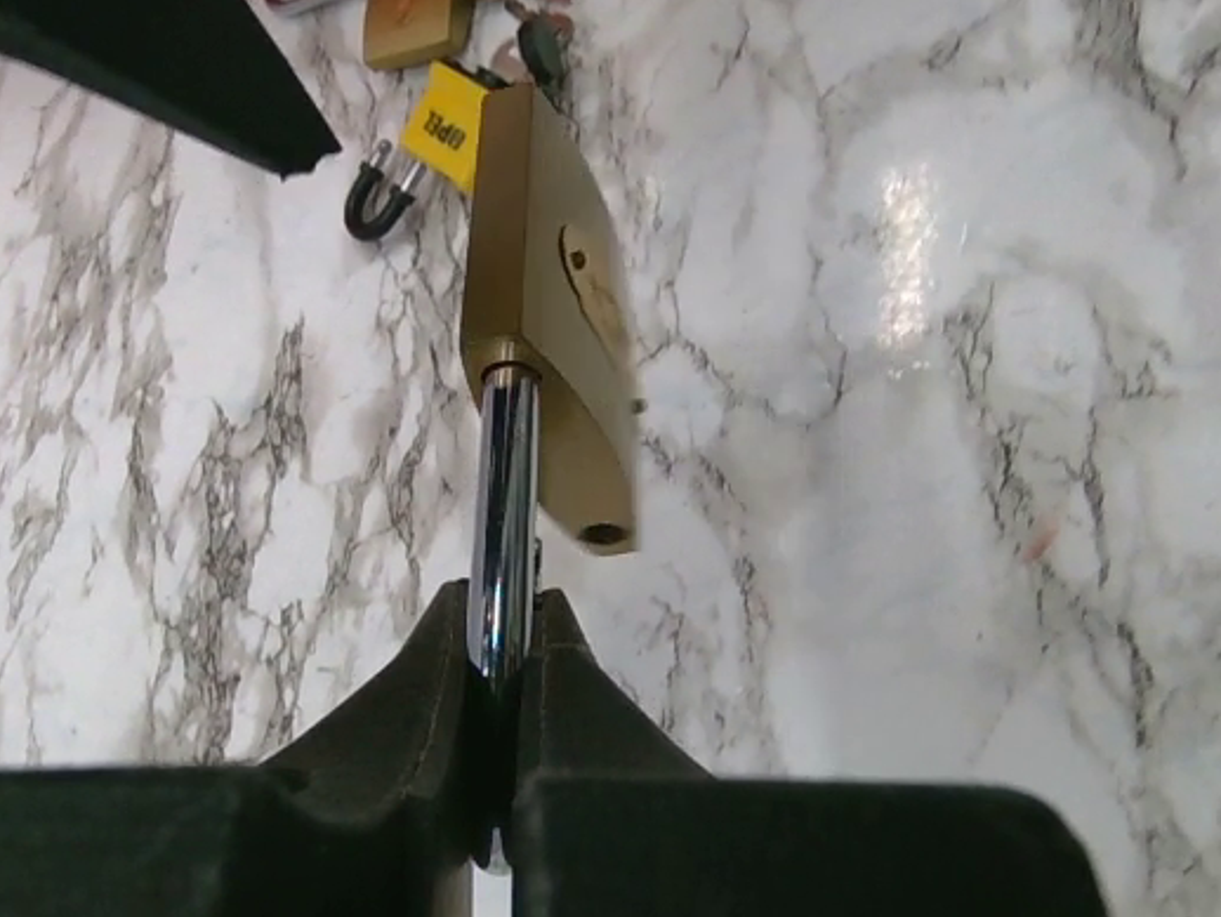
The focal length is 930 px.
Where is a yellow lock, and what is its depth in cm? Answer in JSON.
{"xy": [439, 135], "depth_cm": 34.4}
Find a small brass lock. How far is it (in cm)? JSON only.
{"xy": [545, 284], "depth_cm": 12.5}
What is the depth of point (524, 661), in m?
0.111
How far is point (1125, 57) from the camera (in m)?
0.259
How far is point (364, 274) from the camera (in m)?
0.385
